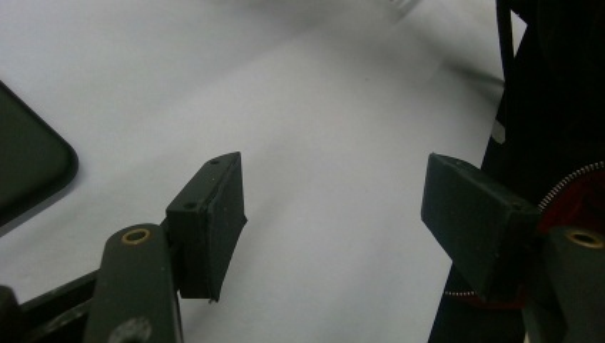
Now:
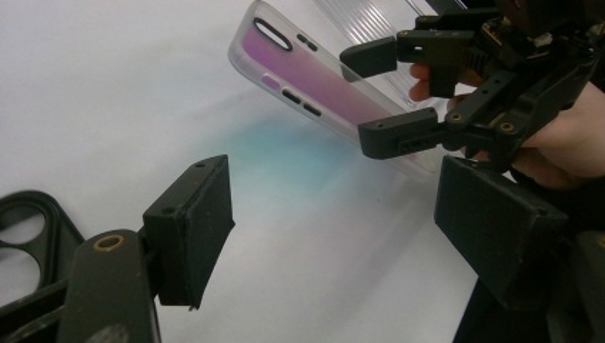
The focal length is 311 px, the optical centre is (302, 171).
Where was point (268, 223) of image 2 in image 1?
[247, 97]
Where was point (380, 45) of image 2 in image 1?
moved
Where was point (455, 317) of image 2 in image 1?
hidden
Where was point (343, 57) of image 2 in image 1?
moved
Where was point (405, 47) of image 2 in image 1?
moved
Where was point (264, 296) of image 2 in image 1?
[252, 165]
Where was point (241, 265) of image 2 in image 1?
[221, 135]
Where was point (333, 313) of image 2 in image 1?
[334, 183]
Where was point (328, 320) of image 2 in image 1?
[330, 190]
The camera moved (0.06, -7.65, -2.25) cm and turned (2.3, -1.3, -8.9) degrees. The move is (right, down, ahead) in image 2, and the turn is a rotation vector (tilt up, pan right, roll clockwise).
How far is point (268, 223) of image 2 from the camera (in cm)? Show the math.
Same point in image 1: (247, 97)
Lens distortion: small
With the camera's turn undone = (247, 97) rotated by (-2.3, 1.3, 8.9) degrees = (266, 103)
Disparity in y = 103 - 223 = -120 px
Pixels from centre = 103 - 171 = -68 px
Depth = (focal length * move down - pixels from centre * move ahead) / disparity = (311 * (-7.65) - (-68) * (-2.25)) / (-120) = (-2379.15 - 153) / (-120) = -2532.15 / (-120) = 21.1 cm
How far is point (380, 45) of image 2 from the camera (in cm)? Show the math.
Same point in image 1: it moved, so can't triangulate
Depth by eye ~ 21.1 cm
